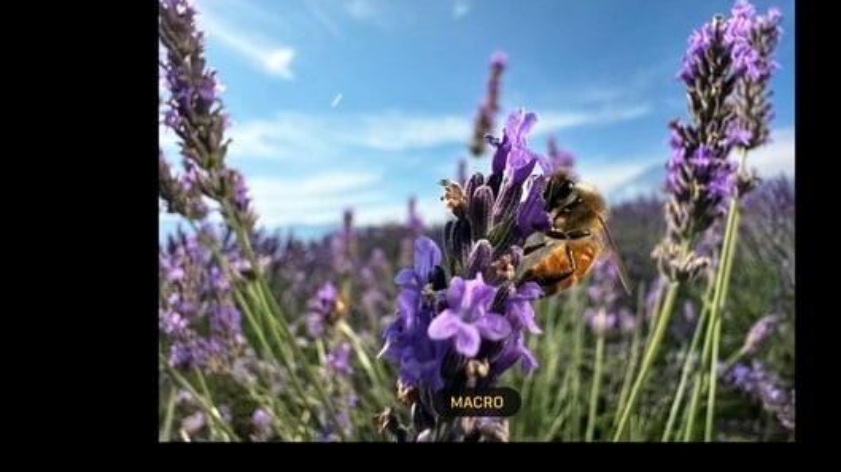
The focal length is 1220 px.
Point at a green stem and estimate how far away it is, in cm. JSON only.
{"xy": [719, 301], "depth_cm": 28.5}
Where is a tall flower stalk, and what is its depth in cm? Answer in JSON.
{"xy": [229, 264], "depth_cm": 30.6}
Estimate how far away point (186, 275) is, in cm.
33.3
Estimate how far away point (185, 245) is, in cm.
34.4
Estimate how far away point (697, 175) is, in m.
0.274
